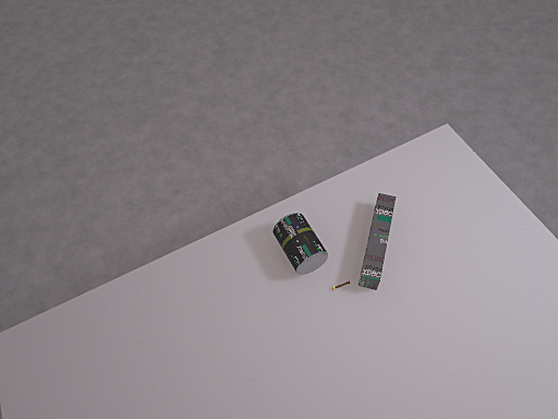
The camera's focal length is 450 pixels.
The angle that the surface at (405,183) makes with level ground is 0°.
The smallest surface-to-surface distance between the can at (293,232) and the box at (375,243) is 0.072 meters.
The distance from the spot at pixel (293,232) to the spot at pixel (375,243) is 0.166 meters.
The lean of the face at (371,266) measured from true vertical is 90°.
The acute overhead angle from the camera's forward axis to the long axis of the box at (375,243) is 21°.
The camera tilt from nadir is 31°.
